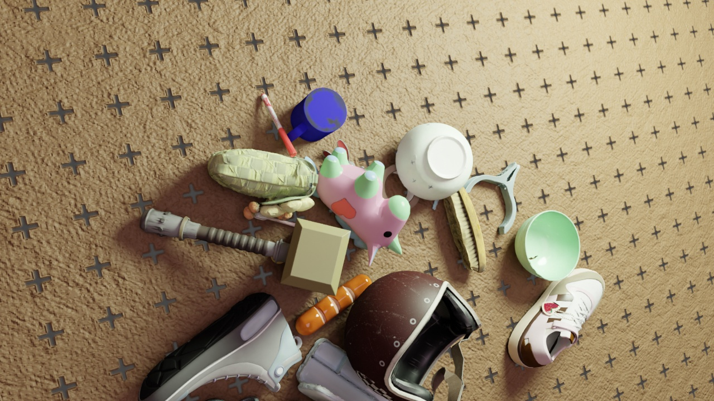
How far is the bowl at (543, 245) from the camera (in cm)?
110.7
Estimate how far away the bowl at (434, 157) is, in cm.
97.8
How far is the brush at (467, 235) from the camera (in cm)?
104.5
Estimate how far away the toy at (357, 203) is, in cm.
93.0
